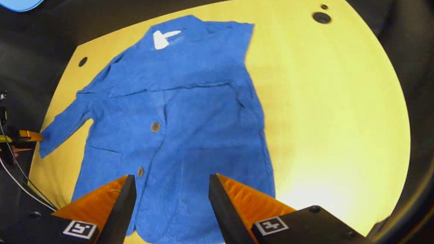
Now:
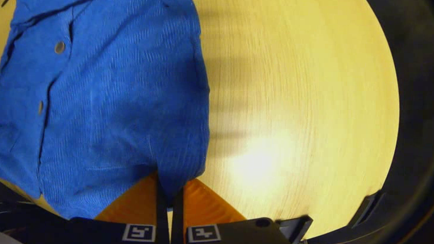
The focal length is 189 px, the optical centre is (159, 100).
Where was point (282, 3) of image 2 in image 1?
[320, 95]
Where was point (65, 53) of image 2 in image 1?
[161, 132]
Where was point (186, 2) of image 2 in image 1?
[256, 102]
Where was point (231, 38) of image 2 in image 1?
[283, 130]
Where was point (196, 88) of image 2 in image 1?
[259, 167]
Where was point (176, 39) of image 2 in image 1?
[249, 132]
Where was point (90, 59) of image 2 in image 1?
[184, 141]
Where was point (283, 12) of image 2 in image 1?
[320, 103]
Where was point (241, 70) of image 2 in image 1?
[288, 153]
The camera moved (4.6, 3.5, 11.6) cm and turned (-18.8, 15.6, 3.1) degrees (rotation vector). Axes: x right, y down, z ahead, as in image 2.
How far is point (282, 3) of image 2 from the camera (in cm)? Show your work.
In image 1: (320, 95)
Lens distortion: too large to triangulate
Estimated depth ≈ 18.6 cm
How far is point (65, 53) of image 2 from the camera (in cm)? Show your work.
In image 1: (161, 132)
Lens distortion: too large to triangulate
Estimated depth ≈ 25.6 cm
